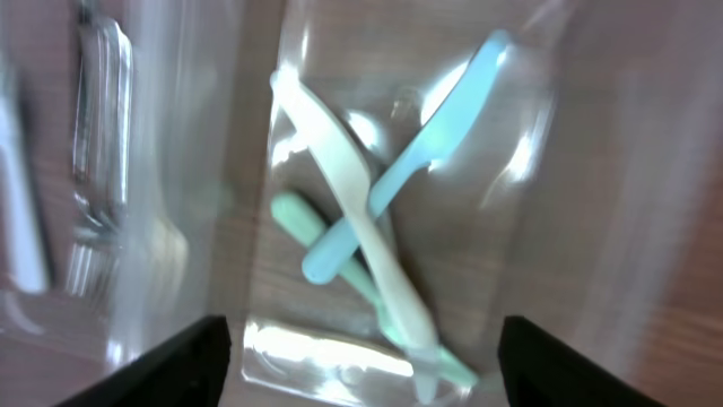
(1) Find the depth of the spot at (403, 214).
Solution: 23.0 centimeters
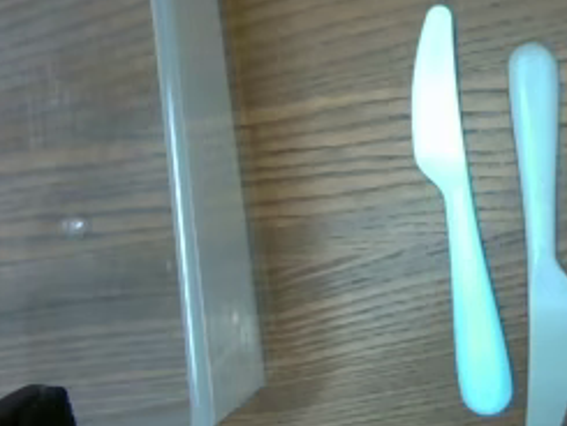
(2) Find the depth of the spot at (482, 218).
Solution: 31.6 centimeters
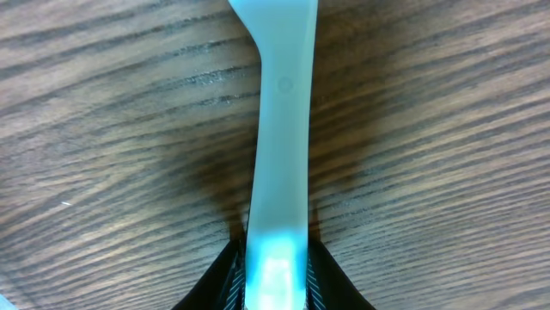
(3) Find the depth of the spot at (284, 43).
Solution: 6.7 centimeters
